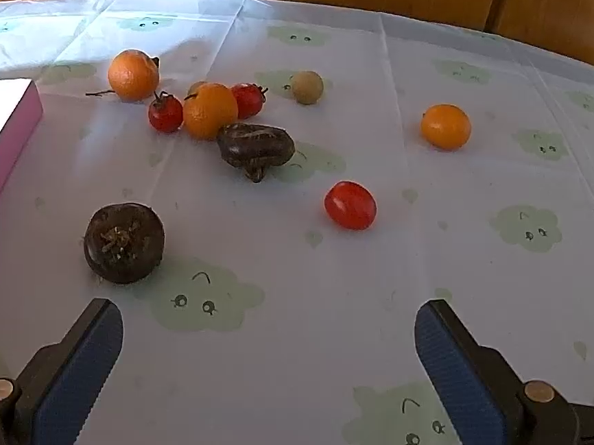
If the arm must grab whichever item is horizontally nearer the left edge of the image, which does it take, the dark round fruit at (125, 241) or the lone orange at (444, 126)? the dark round fruit
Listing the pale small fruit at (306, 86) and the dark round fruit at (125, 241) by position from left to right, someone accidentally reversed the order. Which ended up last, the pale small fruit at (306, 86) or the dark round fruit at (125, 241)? the dark round fruit
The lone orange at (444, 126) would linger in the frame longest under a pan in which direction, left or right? right
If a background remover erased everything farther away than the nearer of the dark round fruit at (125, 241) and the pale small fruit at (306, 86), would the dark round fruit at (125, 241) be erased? no
